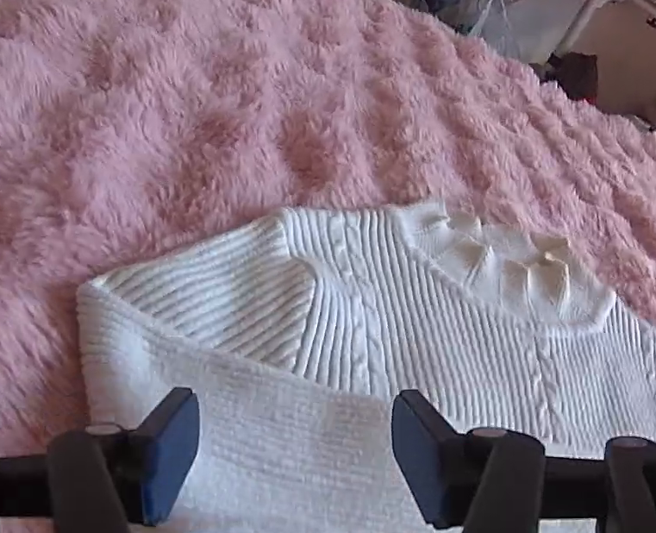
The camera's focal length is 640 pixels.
Out of the surface at (364, 302) and the surface at (104, 454), the one further from the camera is the surface at (364, 302).
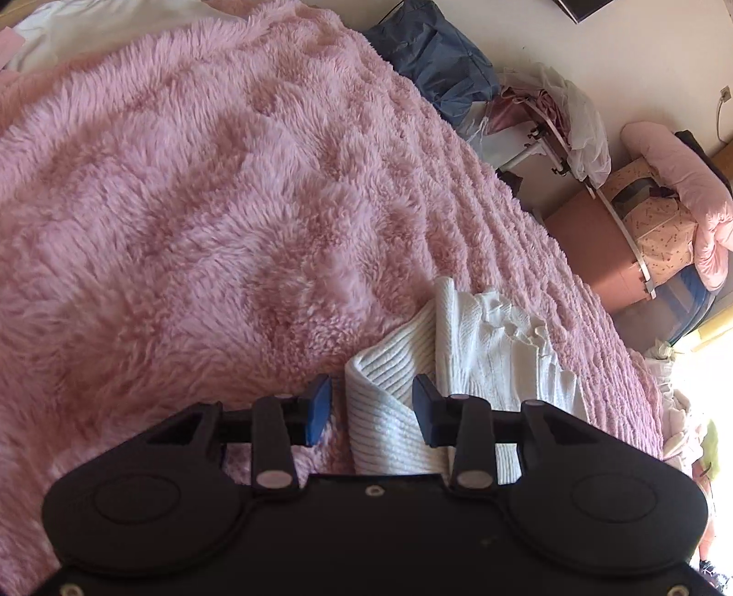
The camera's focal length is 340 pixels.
Out of the surface at (440, 162) and the surface at (132, 242), the one further from the camera is the surface at (440, 162).
